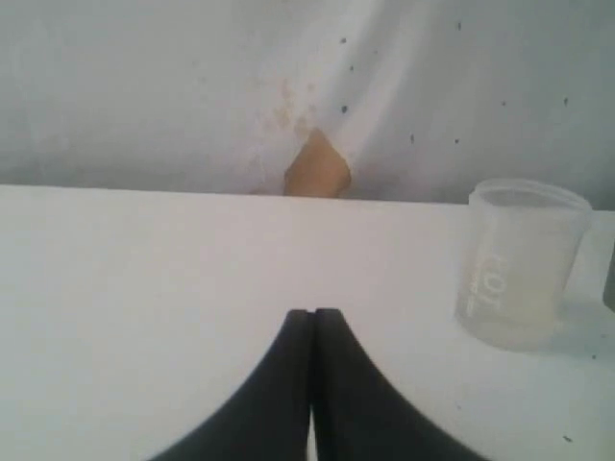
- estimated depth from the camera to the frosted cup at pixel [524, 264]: 15.6in
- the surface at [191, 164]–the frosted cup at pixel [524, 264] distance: 22.2in
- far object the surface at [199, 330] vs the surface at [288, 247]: the surface at [288, 247]
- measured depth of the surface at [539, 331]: 17.5in
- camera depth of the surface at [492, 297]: 16.6in
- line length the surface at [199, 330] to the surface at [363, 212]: 13.6in
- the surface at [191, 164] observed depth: 31.5in
